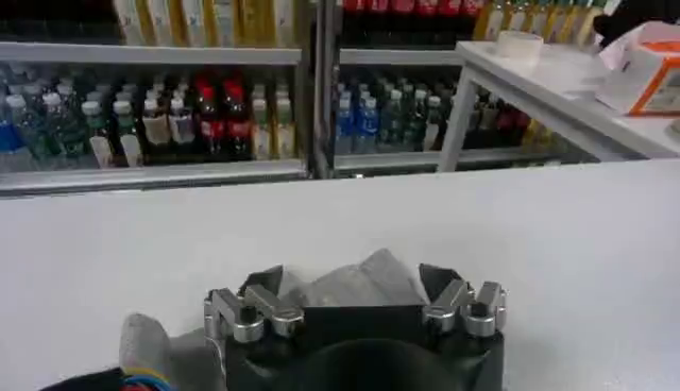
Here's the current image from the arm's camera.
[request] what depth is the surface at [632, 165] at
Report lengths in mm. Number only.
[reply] 386
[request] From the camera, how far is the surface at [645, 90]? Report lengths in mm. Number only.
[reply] 502
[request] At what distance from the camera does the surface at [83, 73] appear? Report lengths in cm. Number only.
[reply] 102.3
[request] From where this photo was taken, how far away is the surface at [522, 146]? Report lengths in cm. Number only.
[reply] 124.5
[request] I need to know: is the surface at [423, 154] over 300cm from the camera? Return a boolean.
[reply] False
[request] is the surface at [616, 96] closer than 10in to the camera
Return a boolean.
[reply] False
